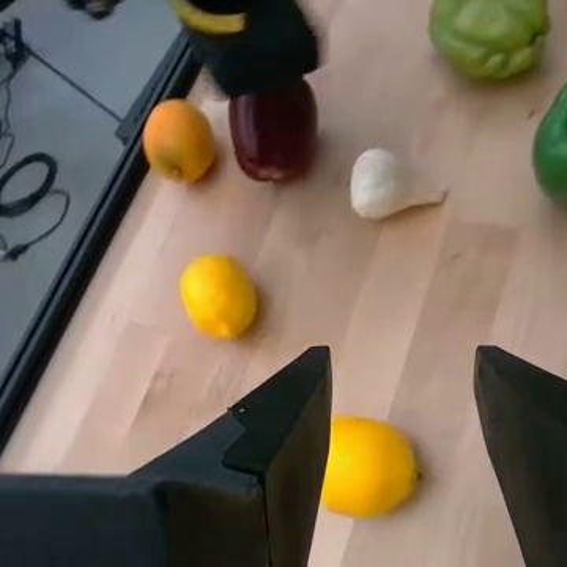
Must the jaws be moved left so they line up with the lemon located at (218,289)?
yes
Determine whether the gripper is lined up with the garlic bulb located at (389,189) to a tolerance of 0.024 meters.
yes
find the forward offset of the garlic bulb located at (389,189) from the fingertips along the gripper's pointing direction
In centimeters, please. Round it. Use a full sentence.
The garlic bulb located at (389,189) lies ahead of the gripper tips, along the gripper axis, by 25 centimeters.
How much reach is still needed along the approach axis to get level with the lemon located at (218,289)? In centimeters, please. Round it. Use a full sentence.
Along the gripper's pointing direction, the lemon located at (218,289) lies ahead of the fingertips by 23 centimeters.
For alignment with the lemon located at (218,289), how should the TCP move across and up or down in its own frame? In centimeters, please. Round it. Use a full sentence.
Aligning the claw with the lemon located at (218,289) in the end effector's frame takes 11 centimeters to the left and 6 centimeters down.
